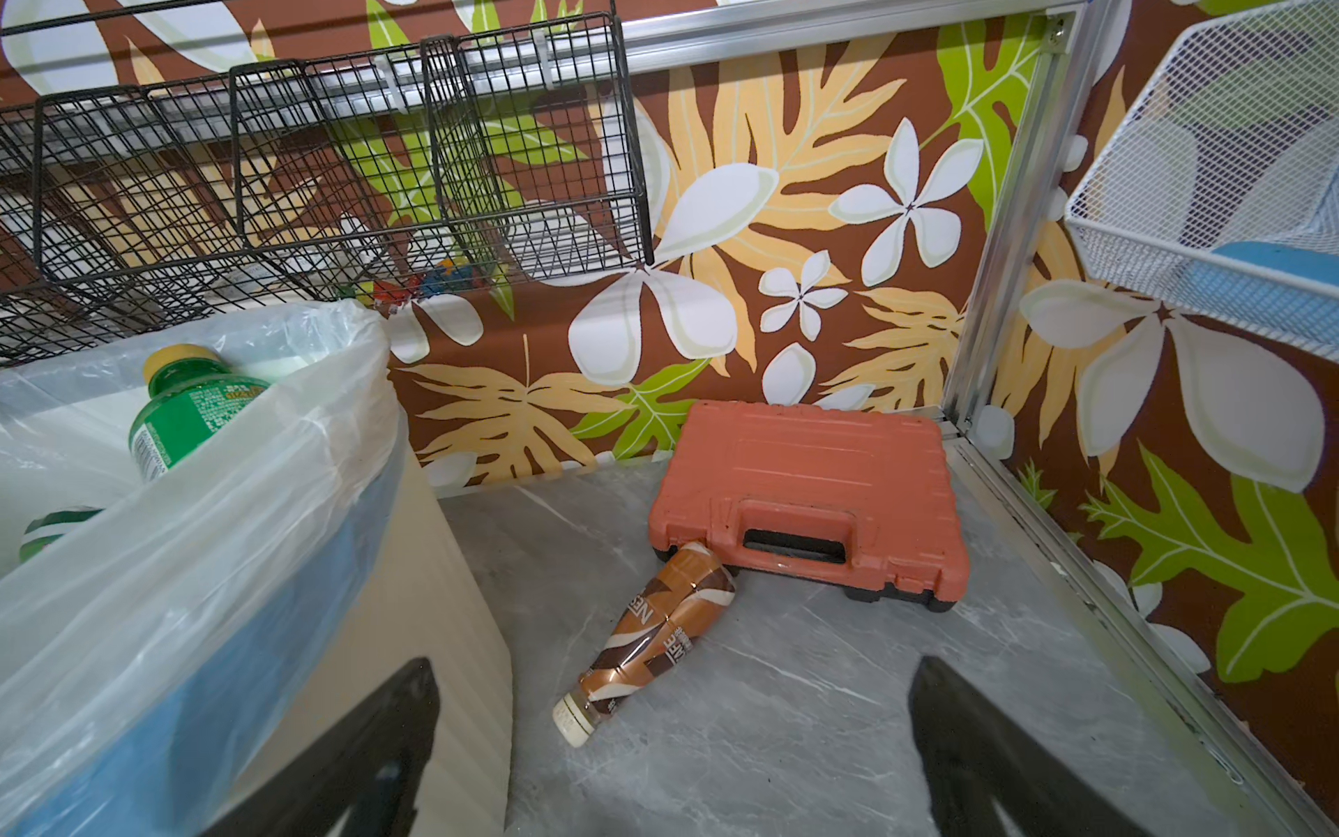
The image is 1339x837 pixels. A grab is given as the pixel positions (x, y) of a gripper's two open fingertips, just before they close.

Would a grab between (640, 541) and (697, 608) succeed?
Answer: No

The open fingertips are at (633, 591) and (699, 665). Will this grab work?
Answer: Yes

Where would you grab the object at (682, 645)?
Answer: [[628, 596], [694, 676]]

